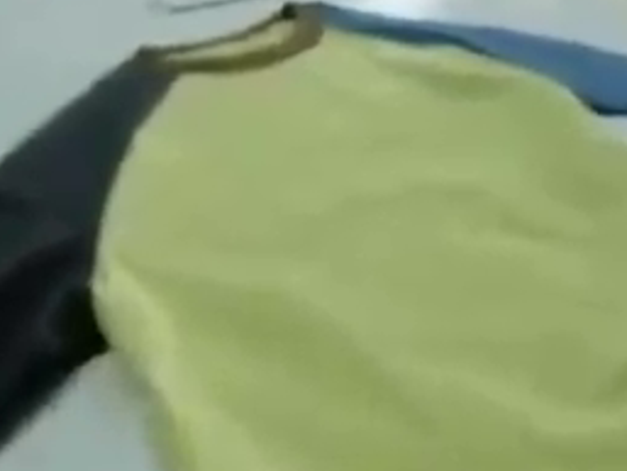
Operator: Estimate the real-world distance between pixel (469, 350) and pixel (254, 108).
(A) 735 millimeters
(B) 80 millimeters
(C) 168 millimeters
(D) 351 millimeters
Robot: (C) 168 millimeters
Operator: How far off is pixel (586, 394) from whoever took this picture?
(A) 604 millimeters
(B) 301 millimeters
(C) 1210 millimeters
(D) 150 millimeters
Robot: (D) 150 millimeters
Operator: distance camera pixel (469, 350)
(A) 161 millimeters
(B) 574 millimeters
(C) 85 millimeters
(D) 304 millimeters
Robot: (A) 161 millimeters
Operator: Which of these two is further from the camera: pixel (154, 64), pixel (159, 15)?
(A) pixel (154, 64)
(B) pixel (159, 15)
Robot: (B) pixel (159, 15)
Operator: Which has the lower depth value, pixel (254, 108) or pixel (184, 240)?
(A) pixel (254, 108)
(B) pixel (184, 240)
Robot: (B) pixel (184, 240)
